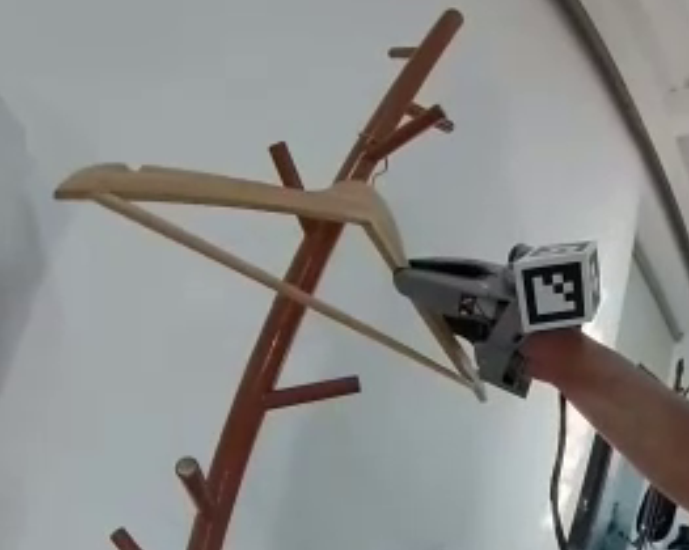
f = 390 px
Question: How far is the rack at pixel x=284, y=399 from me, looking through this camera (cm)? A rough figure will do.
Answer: 36 cm.

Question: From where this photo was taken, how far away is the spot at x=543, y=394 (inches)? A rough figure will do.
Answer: 38 in.

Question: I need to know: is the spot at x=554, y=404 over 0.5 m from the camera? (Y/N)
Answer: Y.

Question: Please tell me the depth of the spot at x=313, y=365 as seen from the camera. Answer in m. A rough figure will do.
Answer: 0.67 m.

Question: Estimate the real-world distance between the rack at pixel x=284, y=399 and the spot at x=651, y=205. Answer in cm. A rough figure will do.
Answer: 211 cm.

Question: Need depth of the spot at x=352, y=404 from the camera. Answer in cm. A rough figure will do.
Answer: 69 cm.

